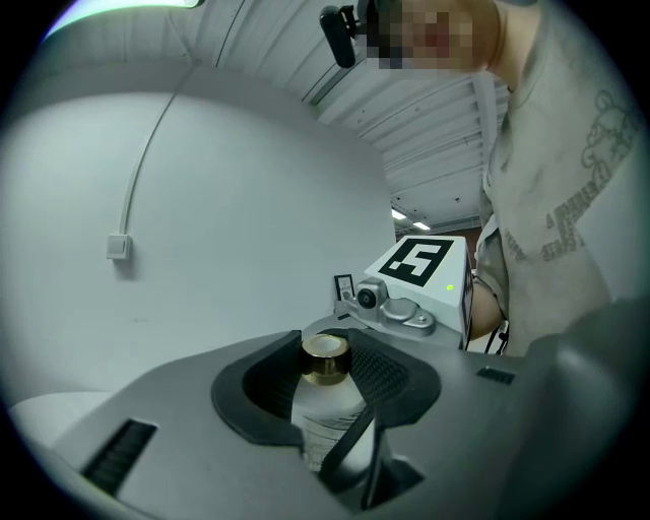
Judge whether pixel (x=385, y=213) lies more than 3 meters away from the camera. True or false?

False.

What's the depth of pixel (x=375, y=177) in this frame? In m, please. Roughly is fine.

1.46

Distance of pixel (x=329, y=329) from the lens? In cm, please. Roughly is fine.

12

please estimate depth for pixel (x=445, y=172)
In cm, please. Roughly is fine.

196

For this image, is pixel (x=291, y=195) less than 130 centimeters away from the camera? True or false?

True.

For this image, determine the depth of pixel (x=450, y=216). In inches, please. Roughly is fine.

171

